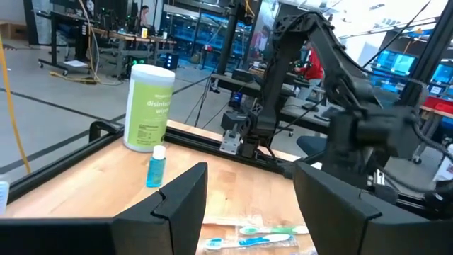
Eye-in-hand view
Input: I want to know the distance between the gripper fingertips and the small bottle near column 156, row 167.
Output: 15.6in
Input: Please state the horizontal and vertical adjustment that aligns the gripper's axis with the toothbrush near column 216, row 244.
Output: left by 1.2in, then down by 10.2in
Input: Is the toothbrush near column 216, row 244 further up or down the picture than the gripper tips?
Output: down
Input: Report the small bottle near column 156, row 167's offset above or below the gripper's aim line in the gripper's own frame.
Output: down by 7.0in
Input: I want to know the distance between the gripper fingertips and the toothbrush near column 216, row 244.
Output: 12.9in
